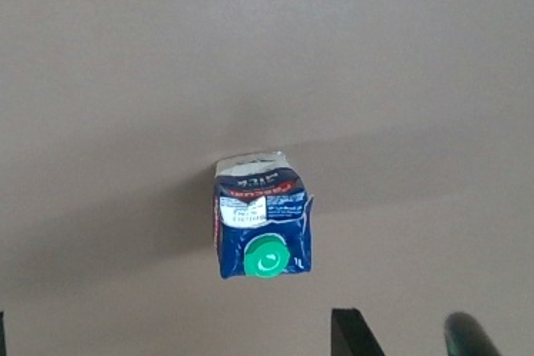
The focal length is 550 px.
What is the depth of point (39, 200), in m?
0.62
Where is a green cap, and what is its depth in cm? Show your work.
Position in the image: (266, 259)
Edges: (244, 256), (289, 256)
Size in pixels = 289 - 244 = 45 px
Physical size ≈ 3.3 cm
Distance from the camera = focal length × physical size / size in pixels = 550 × 3.3 / 45 = 40.3 cm
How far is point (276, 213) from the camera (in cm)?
40.3
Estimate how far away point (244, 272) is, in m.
0.41
